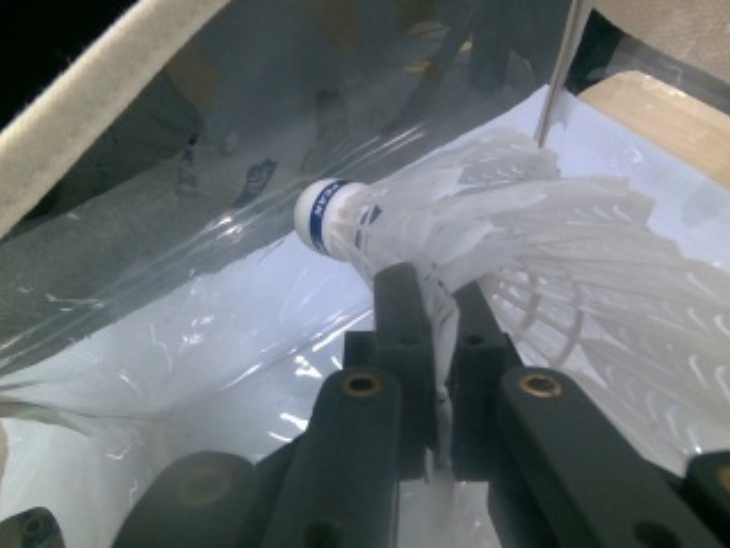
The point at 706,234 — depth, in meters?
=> About 0.298 m.
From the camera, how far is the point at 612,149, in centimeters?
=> About 35.1 cm.
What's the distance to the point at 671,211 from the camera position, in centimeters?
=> About 31.1 cm.
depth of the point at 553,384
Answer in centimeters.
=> About 7.2 cm.
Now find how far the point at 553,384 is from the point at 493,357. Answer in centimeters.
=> About 0.9 cm.
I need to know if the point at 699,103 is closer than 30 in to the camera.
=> Yes.
